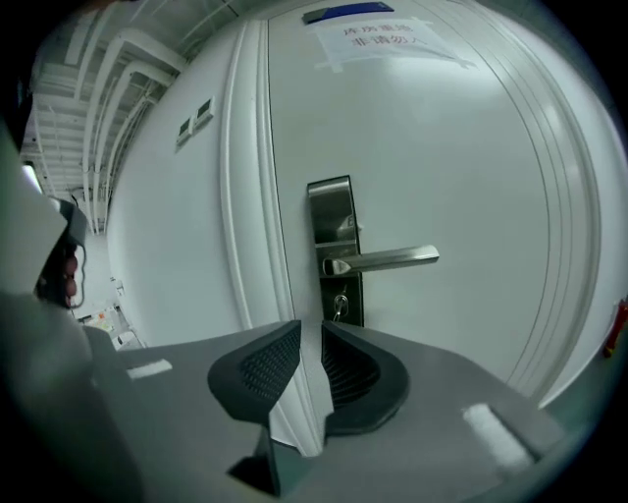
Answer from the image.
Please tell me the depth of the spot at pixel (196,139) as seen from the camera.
31.2 cm
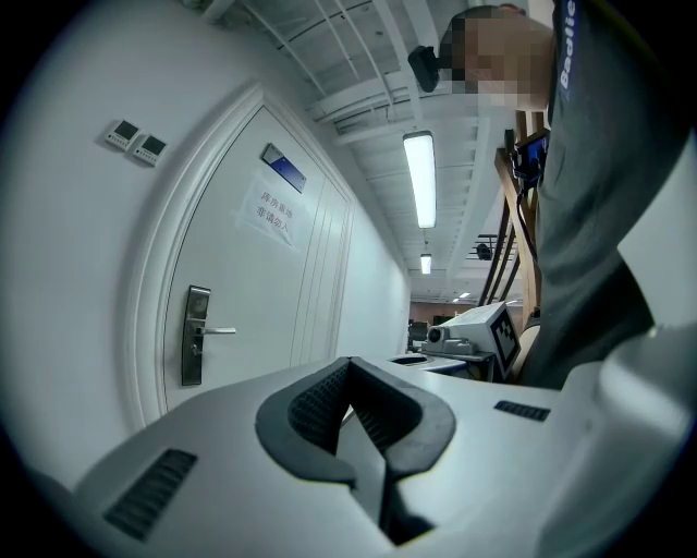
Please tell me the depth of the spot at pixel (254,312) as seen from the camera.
62.0 cm
